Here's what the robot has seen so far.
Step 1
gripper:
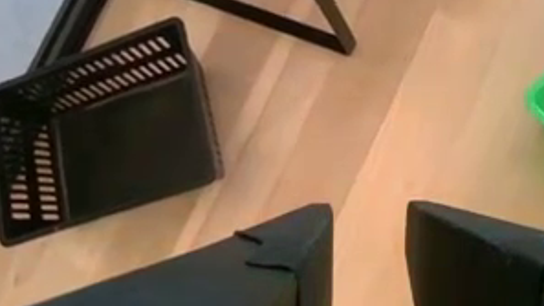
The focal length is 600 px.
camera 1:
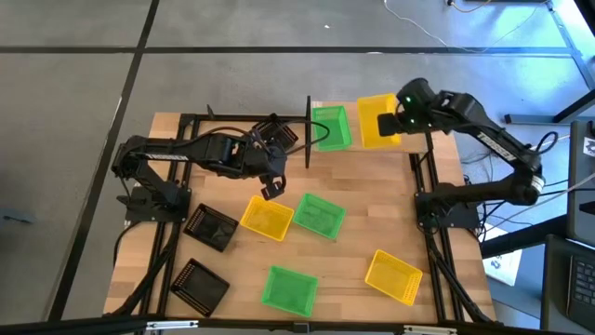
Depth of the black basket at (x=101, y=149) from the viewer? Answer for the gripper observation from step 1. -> ~18.1 inches
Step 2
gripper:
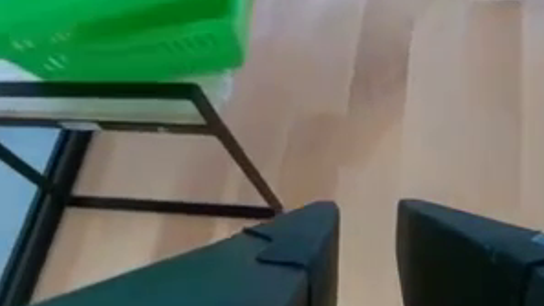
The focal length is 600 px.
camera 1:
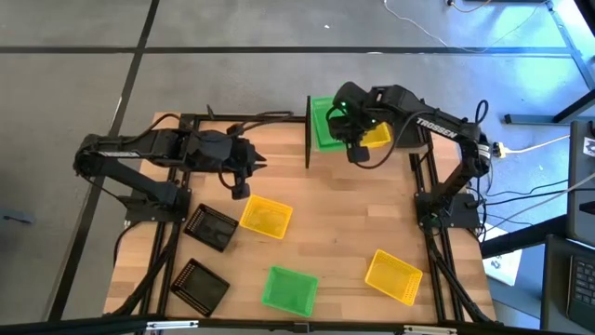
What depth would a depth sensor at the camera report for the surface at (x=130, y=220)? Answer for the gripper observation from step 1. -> ~17.0 inches
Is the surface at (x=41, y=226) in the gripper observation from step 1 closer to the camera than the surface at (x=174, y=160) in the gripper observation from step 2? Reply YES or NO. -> YES
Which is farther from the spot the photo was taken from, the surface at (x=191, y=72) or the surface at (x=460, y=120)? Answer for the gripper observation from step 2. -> the surface at (x=460, y=120)
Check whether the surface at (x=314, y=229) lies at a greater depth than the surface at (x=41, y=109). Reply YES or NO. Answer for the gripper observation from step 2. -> NO
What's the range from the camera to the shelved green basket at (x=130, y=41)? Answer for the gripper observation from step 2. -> ~13.3 inches
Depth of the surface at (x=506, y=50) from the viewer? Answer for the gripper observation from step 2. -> ~19.6 inches
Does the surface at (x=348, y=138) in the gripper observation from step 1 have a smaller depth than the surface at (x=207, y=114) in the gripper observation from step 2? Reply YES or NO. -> NO
